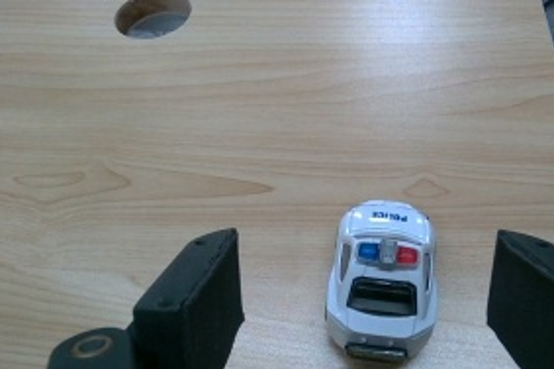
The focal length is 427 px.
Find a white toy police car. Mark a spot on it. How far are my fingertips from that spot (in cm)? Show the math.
Where the fingertips would meet: at (361, 259), depth ≈ 11.2 cm
White toy police car: at (380, 289), depth ≈ 14.9 cm
Forward = object depth − fingertip depth = 14.9 − 11.2 = 3.7 cm
Right of the fingertips ≈ 1.0 cm
Down from the fingertips ≈ 1.3 cm
Straight-line distance = √(forward² + right² + down²) = √(3.7² + 1.0² + 1.3²) = 4.0 cm
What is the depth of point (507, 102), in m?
0.229
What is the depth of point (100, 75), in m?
0.251
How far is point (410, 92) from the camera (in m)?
0.234
